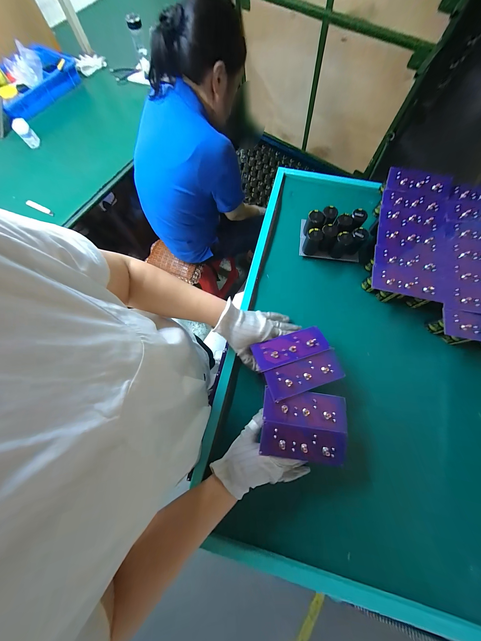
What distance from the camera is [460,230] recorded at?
17.64 inches

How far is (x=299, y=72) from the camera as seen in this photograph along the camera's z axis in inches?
38.72

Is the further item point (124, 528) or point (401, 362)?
point (401, 362)

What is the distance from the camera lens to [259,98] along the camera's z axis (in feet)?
3.84

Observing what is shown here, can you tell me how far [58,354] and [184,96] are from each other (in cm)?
80.9

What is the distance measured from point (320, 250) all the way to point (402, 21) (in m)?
0.95

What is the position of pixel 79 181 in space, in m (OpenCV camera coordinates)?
(-0.830, -0.717, 1.042)

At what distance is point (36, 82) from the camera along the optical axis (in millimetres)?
1007

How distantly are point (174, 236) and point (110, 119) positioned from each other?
0.92 metres

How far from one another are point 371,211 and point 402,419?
502 mm

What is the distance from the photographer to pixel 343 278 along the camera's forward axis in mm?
499

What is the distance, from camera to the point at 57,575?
0.427 feet

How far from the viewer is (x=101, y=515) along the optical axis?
15.0cm

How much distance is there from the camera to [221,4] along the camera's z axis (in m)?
0.46

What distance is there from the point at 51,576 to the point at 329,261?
1.923 feet

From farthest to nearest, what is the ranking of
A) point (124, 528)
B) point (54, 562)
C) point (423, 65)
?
1. point (423, 65)
2. point (124, 528)
3. point (54, 562)

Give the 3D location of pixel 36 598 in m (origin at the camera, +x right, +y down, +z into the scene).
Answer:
(-0.123, 0.168, 0.122)

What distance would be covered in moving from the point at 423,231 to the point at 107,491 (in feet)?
2.23

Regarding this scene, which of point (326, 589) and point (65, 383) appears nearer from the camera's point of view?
point (65, 383)

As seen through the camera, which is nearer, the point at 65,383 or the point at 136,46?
the point at 65,383

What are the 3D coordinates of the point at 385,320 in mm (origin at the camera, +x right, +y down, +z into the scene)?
(344, 1, 479)

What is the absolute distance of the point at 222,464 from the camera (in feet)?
1.07

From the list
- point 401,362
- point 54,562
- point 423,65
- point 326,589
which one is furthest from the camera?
point 423,65
